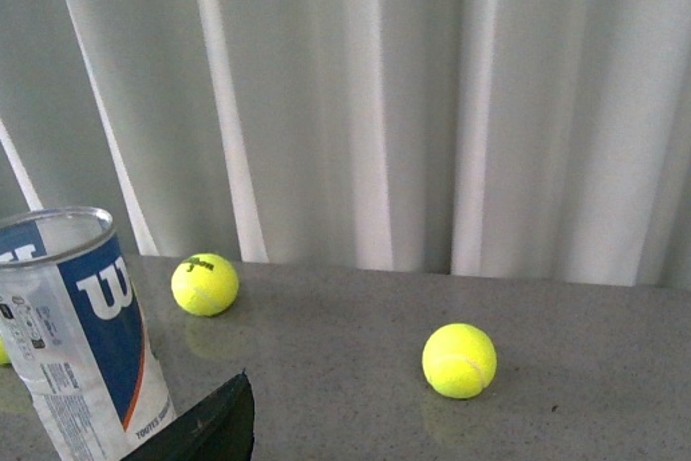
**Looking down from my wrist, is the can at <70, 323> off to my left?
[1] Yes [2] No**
1

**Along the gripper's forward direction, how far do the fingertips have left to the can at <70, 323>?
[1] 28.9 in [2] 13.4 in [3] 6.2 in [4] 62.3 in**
3

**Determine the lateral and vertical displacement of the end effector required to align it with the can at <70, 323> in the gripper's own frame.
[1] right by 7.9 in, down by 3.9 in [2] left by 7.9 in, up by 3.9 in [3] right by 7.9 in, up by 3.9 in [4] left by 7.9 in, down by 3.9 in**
4

